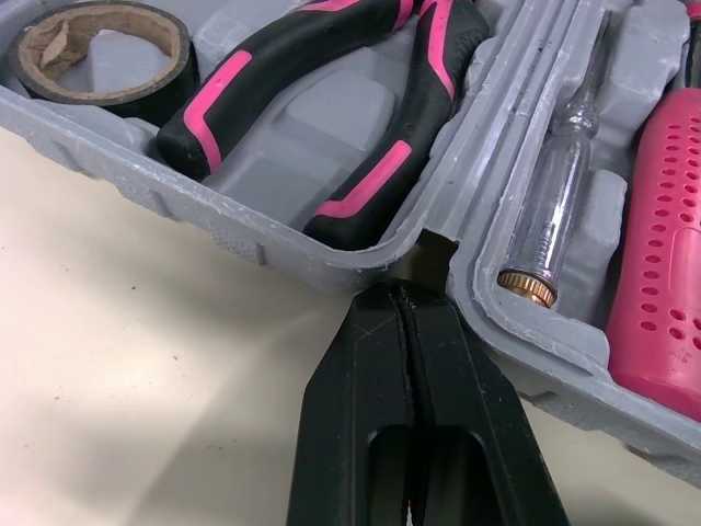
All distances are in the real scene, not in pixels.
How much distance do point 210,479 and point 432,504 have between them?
48 mm

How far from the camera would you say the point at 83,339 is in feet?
0.317

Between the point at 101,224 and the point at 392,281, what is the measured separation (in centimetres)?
7.4

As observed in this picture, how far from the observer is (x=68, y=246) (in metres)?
0.104

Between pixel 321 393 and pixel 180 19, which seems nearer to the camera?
pixel 321 393

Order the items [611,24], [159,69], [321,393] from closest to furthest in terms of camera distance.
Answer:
[321,393] → [159,69] → [611,24]

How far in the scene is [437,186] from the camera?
0.096 meters

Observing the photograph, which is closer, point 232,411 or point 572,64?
point 232,411

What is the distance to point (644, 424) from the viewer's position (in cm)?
7.5

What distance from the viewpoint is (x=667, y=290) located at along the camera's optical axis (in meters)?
0.091

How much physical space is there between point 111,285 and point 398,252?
6.8 centimetres

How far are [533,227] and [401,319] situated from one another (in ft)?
0.147

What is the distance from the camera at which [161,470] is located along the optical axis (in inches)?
3.42

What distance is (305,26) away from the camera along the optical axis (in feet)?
0.386

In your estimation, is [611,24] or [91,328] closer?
[91,328]

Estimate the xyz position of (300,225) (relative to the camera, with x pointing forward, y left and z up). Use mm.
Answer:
(102, 12, 9)

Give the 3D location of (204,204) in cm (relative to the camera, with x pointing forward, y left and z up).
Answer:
(8.5, 2.9, 1.2)

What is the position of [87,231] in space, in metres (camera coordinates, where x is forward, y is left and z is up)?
(0.106, 0.065, 0.008)

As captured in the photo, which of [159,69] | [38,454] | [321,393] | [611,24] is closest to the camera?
[321,393]

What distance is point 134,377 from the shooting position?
9.4cm

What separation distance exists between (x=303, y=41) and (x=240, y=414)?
97 millimetres

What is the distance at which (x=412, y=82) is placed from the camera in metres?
0.116
